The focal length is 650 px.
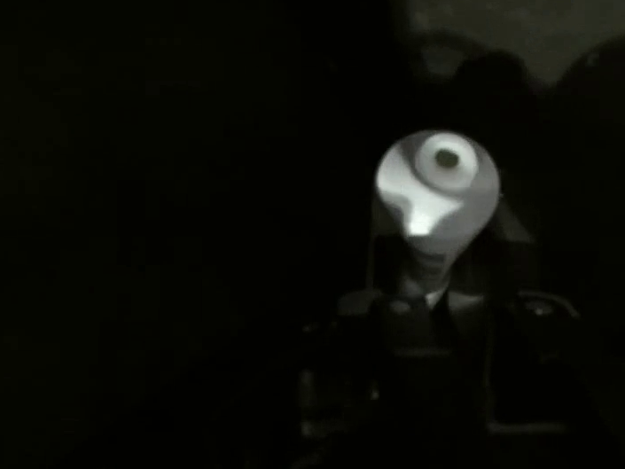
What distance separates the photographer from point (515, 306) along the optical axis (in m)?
0.128

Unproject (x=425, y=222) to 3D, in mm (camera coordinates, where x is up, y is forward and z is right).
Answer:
(3, 144, 25)

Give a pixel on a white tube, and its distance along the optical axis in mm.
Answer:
(416, 201), 143 mm

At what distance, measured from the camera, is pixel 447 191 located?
142 millimetres

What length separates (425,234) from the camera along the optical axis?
0.145 metres

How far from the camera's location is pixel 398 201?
0.145 metres

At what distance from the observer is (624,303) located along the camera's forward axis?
250mm

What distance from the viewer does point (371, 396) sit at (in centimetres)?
12.4

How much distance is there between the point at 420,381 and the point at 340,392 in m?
0.028

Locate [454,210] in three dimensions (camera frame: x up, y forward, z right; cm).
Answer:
(0.5, 14.3, 3.1)

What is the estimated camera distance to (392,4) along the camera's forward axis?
9.44 inches

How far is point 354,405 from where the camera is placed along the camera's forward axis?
12.3 centimetres
